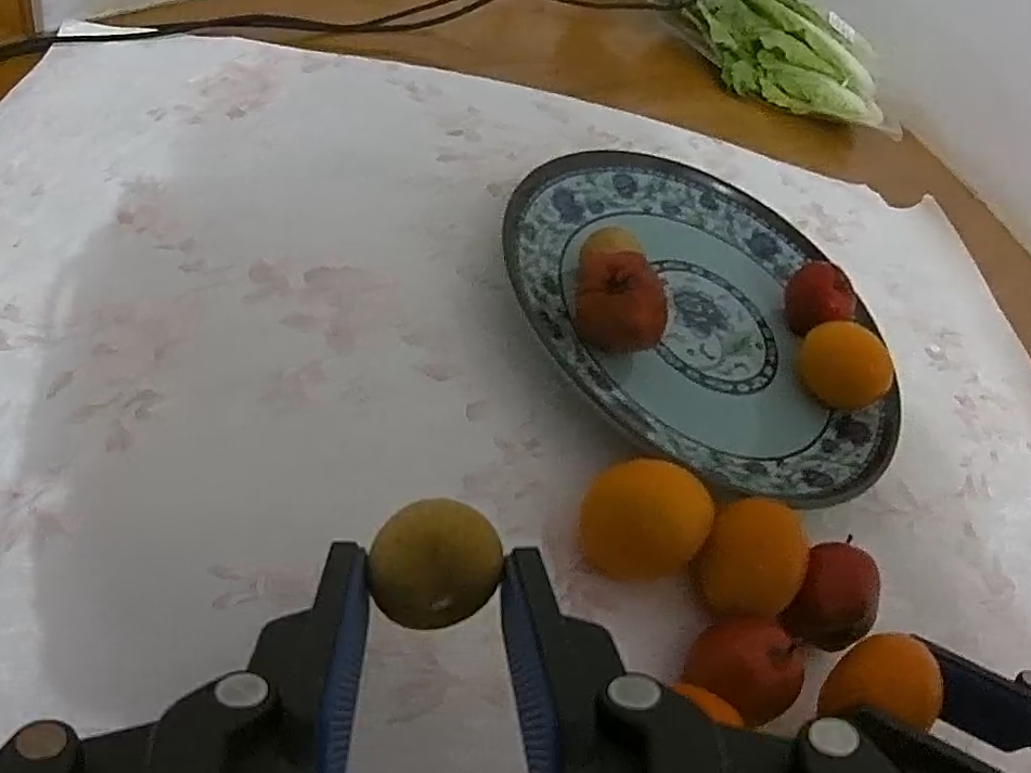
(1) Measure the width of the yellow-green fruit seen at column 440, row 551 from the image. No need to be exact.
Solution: 23 millimeters.
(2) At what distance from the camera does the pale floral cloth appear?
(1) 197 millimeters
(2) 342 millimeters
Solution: 1
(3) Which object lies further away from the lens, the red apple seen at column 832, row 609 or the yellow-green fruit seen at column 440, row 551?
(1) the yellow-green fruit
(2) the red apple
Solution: 2
